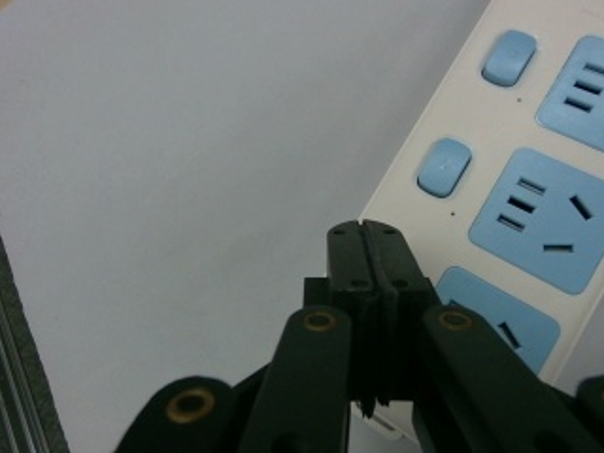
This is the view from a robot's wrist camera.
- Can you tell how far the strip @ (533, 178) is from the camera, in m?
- I'd say 0.12 meters.
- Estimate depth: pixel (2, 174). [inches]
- It's about 9 inches away.
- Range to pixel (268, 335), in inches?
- About 6 inches.
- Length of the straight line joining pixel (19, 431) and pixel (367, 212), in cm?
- Around 114 centimeters.
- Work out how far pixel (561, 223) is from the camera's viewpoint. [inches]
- 4 inches.
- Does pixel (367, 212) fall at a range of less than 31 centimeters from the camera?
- yes
